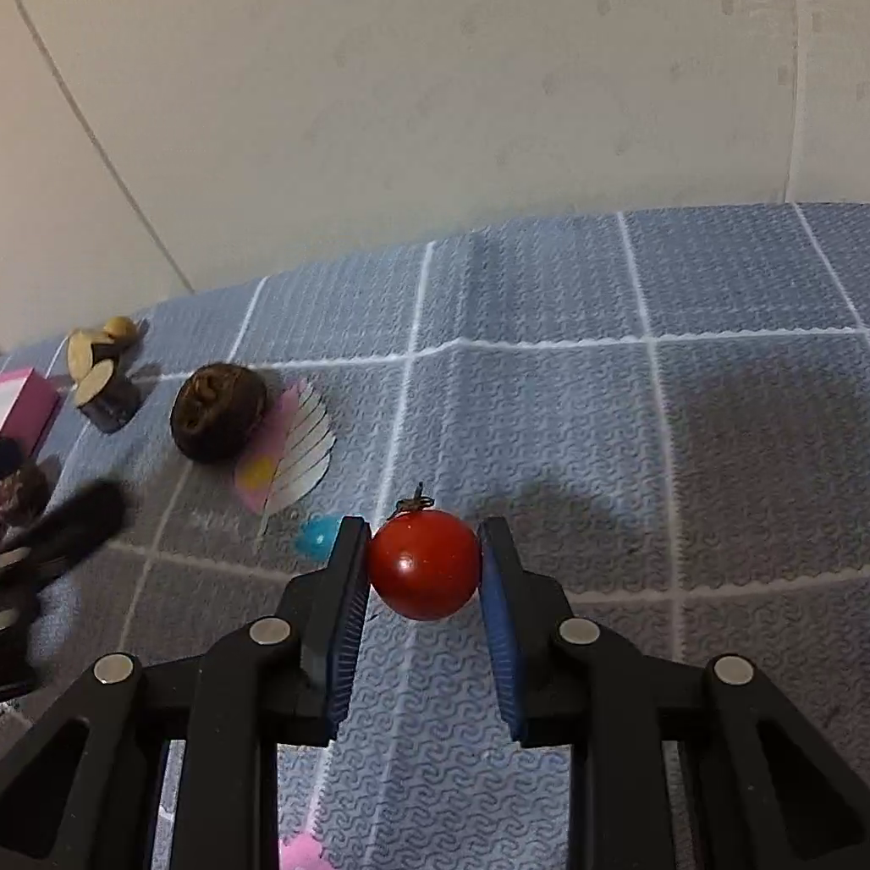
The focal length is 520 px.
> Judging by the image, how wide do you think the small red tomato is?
Roughly 26 mm
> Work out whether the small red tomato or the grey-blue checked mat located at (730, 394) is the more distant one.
The grey-blue checked mat
